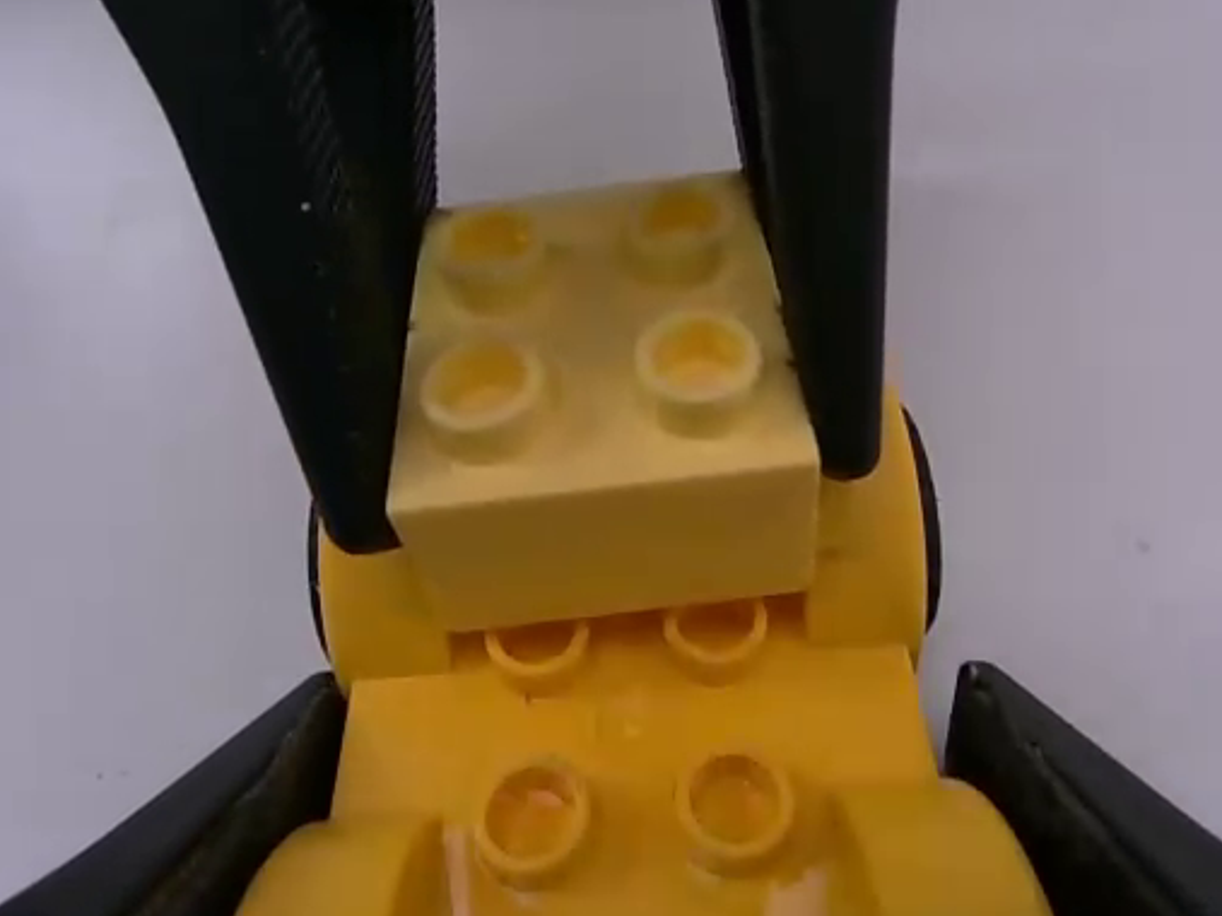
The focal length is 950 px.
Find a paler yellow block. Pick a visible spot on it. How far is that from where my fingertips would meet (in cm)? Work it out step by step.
Where the fingertips would meet: pixel (658, 724), depth ≈ 9.5 cm
Paler yellow block: pixel (603, 456), depth ≈ 7.1 cm
Forward = object depth - fingertip depth = 7.1 - 9.5 = -2.4 cm
Right of the fingertips ≈ -0.4 cm
Down from the fingertips ≈ -2.9 cm
Straight-line distance = √(forward² + right² + down²) = √((-2.4)² + (-0.4)² + (-2.9)²) = 3.8 cm
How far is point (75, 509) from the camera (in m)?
0.126
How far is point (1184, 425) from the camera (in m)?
0.125
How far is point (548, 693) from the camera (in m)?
0.081
